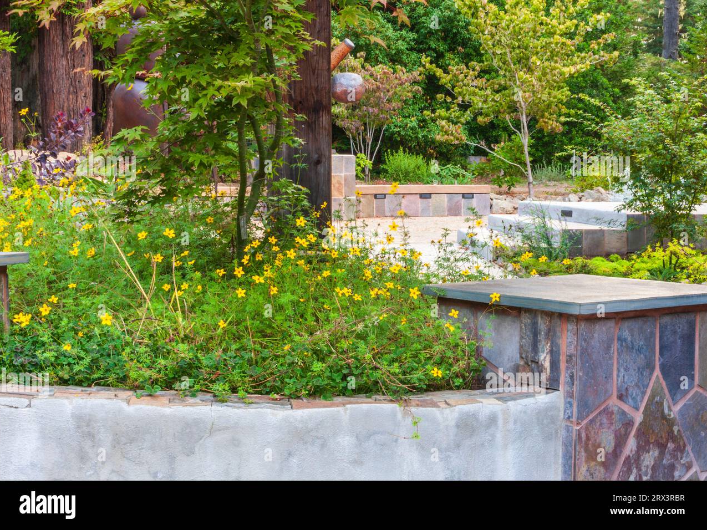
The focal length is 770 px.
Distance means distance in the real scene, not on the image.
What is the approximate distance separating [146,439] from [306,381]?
710 mm

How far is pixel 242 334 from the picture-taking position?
12.4ft

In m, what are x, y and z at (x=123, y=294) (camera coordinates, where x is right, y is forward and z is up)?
(-1.26, 4.20, -0.16)

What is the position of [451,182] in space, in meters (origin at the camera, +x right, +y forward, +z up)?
(2.21, 17.46, 1.87)

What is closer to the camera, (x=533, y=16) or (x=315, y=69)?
(x=315, y=69)

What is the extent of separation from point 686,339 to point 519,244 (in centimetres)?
388

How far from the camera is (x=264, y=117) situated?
472 centimetres

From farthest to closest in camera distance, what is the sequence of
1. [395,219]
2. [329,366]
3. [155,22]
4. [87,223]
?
[395,219]
[87,223]
[155,22]
[329,366]

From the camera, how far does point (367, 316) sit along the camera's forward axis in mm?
3705

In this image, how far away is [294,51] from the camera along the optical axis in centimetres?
496

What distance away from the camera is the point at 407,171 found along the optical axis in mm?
17393

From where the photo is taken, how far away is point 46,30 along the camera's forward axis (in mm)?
12038

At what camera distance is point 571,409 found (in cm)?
327

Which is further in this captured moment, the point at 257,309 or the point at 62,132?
the point at 62,132

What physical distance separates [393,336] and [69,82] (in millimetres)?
9614

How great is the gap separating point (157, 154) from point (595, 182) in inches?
381

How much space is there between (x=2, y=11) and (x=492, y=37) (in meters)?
9.18

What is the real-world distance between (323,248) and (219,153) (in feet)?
3.02

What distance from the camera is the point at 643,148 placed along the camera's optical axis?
275 inches

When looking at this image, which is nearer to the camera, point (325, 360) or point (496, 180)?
point (325, 360)

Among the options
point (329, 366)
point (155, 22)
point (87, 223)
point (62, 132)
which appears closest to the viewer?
point (329, 366)

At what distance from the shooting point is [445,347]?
142 inches

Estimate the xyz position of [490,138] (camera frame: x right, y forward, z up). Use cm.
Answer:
(374, 2105, 345)
